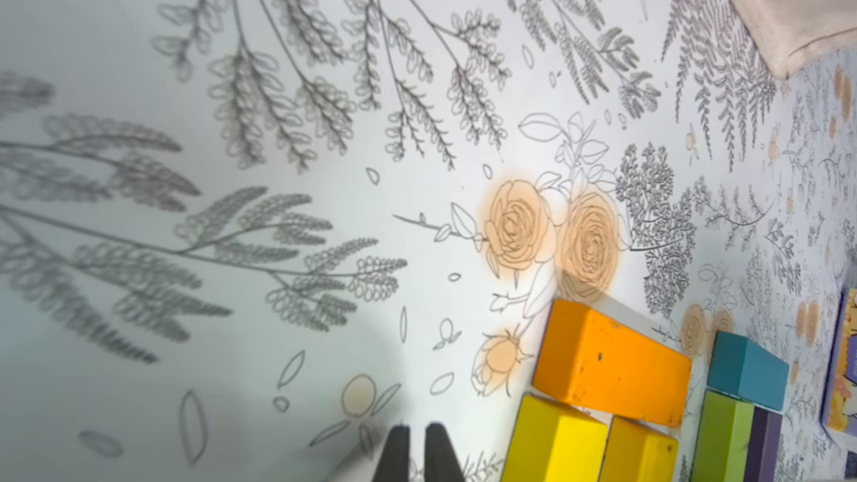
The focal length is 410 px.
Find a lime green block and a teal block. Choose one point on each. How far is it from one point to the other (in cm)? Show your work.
Lime green block: pixel (726, 415), depth ~ 21.0 cm
Teal block: pixel (747, 373), depth ~ 21.5 cm
Gap across the image ~ 2.4 cm
Depth gap = 21.5 - 21.0 = 0.5 cm
Straight-line distance = sqrt(gap across the image**2 + depth gap**2) = sqrt(2.4**2 + 0.5**2) = 2.5 cm
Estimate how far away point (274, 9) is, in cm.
8.0
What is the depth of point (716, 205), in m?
0.215
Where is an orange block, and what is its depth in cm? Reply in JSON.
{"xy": [603, 368], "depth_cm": 13.3}
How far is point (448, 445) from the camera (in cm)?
8.5
